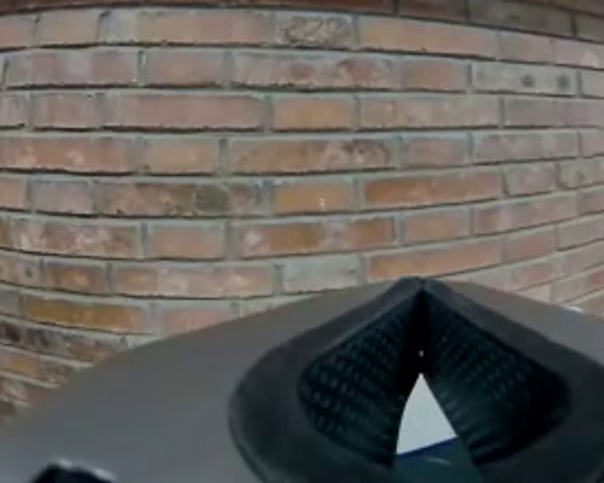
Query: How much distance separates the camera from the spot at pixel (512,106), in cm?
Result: 43.1
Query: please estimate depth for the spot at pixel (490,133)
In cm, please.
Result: 44.7
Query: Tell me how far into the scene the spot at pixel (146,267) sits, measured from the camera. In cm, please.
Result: 51.1
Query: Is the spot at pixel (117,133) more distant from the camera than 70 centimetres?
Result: no
